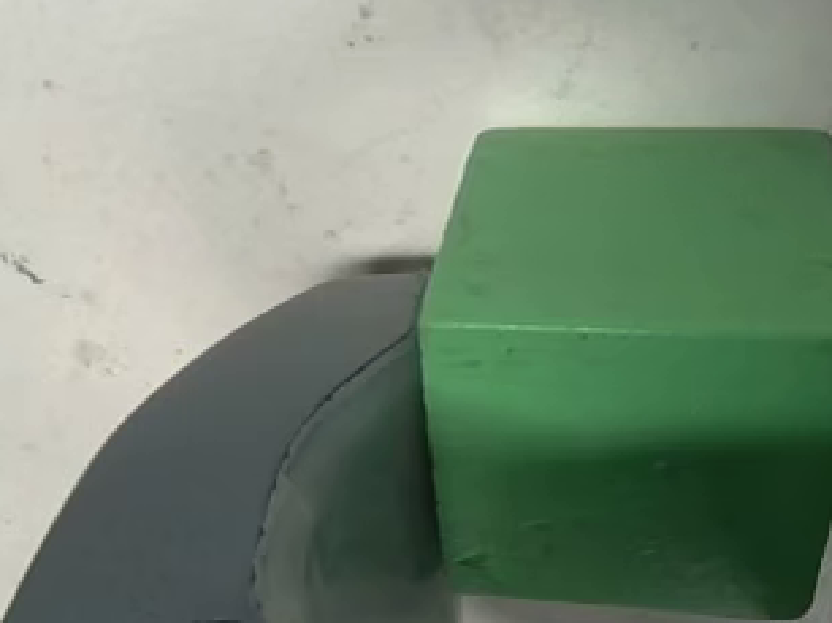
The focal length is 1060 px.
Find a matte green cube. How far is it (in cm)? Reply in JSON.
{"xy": [643, 320], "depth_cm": 9.3}
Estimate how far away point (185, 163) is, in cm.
13.8
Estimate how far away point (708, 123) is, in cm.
12.2
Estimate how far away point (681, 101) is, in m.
0.12
